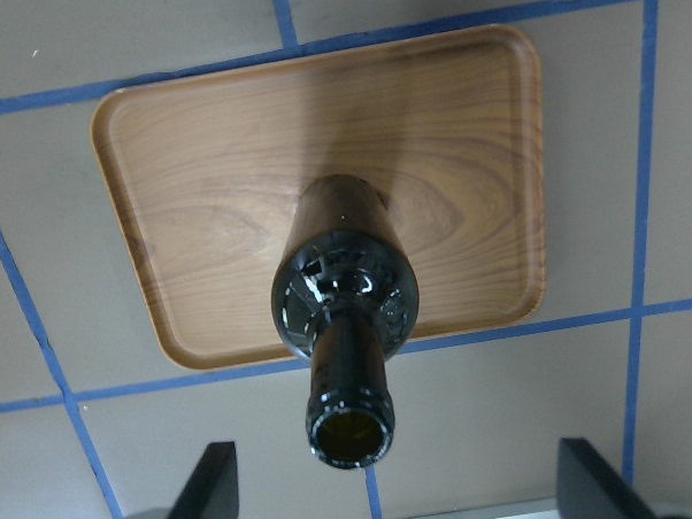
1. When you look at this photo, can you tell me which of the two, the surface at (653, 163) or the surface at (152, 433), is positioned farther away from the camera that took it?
surface at (152, 433)
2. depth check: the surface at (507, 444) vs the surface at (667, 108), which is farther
surface at (507, 444)
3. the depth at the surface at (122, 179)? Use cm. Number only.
38.6
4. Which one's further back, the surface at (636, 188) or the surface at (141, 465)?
surface at (141, 465)
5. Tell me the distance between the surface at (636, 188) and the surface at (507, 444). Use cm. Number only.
25.0
